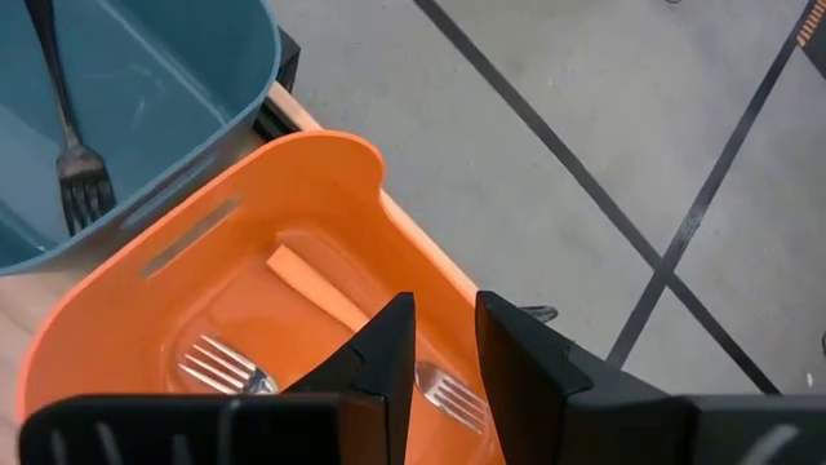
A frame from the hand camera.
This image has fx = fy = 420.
(1) distance left right from fingers to the blue bin at column 171, row 60?
A. 18 cm right
B. 18 cm left
Solution: B
(2) distance left right from fingers to the orange bin at column 187, row 284?
A. 14 cm left
B. 14 cm right
Solution: A
(3) distance left right from fingers to the dark fork at column 87, row 194?
A. 21 cm left
B. 21 cm right
Solution: A
(4) What's the approach-axis offset to the dark fork at column 87, row 194 from the fingertips?
A. 38 cm
B. 24 cm
C. 16 cm
Solution: C
(5) Along the gripper's pointing direction, would the blue bin at column 171, row 60 lie beyond a 14 cm advance?
A. Yes
B. No
Solution: A
